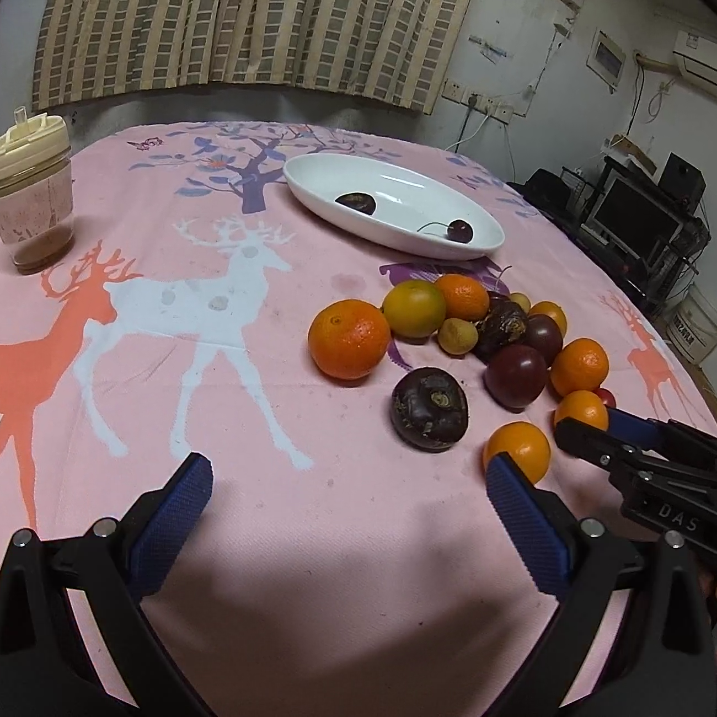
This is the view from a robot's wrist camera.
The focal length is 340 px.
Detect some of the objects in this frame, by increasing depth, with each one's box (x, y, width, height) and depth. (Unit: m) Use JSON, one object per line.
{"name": "orange fruit", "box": [482, 421, 69, 63], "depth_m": 0.143}
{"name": "dark brown water chestnut", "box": [390, 367, 79, 85], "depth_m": 0.157}
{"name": "orange fruit", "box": [308, 299, 83, 81], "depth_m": 0.166}
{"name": "dark brown water chestnut", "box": [484, 344, 64, 65], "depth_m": 0.181}
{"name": "orange fruit", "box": [550, 338, 59, 59], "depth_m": 0.185}
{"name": "yellow green citrus fruit", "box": [381, 280, 65, 59], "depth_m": 0.202}
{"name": "dark brown water chestnut", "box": [472, 292, 56, 72], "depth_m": 0.204}
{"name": "dark brown water chestnut", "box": [522, 314, 41, 52], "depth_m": 0.209}
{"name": "orange fruit", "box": [434, 274, 56, 48], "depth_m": 0.216}
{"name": "orange fruit", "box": [528, 301, 40, 37], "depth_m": 0.240}
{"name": "dark brown water chestnut", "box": [335, 192, 41, 24], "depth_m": 0.281}
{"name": "white oval plate", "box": [283, 153, 222, 106], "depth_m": 0.400}

